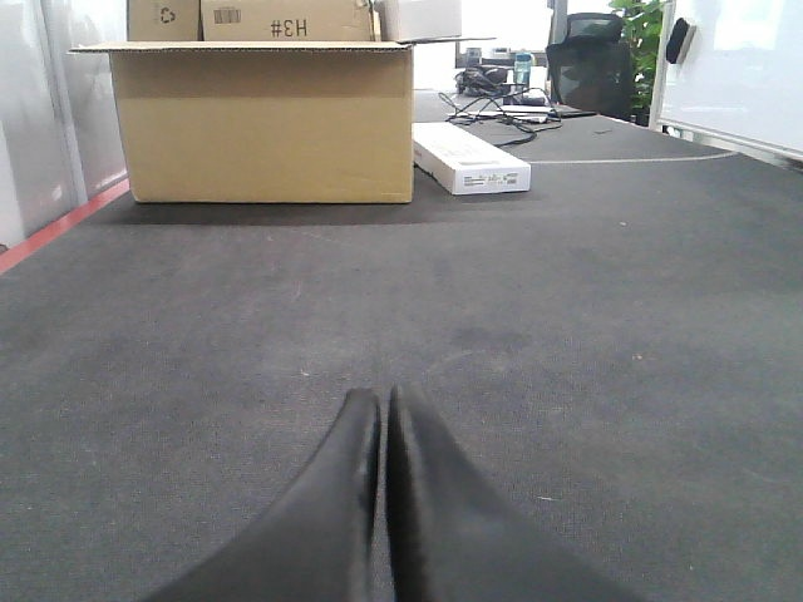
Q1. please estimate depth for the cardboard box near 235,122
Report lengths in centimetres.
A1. Close to 94.5 centimetres.

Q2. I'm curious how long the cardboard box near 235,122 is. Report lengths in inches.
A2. close to 17.3 inches

